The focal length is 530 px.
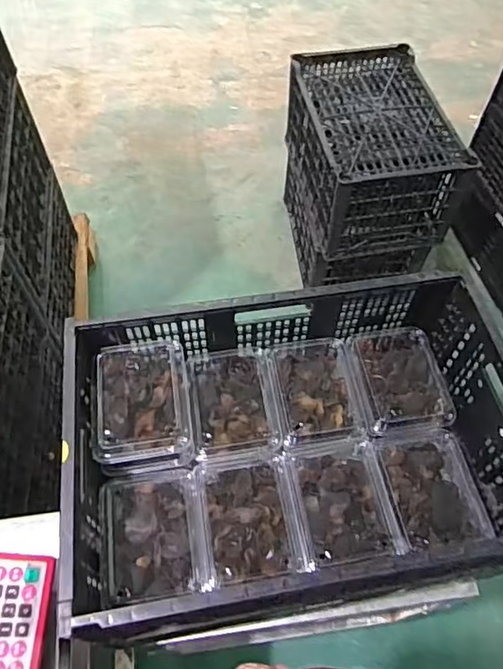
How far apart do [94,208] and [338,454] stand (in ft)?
5.109

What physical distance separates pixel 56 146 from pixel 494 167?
1599 mm

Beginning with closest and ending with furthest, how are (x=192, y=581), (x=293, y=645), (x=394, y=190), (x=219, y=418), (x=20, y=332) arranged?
(x=192, y=581)
(x=219, y=418)
(x=20, y=332)
(x=293, y=645)
(x=394, y=190)

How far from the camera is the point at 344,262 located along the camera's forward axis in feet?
5.212

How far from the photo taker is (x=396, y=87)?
4.883 ft

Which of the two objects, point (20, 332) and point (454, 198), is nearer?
point (20, 332)

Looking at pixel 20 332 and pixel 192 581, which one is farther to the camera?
pixel 20 332

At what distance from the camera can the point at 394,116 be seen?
4.641ft

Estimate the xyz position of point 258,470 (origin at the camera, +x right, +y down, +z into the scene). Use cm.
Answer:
(1.0, 18.6, 72.8)

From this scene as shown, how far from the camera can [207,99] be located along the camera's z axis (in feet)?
7.624

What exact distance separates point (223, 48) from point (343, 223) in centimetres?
159.7

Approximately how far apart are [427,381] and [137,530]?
476 mm

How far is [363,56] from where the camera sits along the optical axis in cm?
157.1

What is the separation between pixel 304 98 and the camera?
1.478m

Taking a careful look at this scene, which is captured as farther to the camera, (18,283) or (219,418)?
(18,283)

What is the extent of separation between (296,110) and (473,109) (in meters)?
1.189

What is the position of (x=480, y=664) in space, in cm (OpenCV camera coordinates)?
(50.2, 72.4, 116.3)

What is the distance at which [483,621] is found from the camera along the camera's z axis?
1.216 meters

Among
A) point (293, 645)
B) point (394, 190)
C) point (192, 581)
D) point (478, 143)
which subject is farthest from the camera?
point (478, 143)

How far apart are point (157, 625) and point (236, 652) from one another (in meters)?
0.582

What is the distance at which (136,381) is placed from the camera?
736 mm

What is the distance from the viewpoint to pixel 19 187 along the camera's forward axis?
1.227 m

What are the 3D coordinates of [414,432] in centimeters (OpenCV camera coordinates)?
(24.1, 14.6, 78.6)
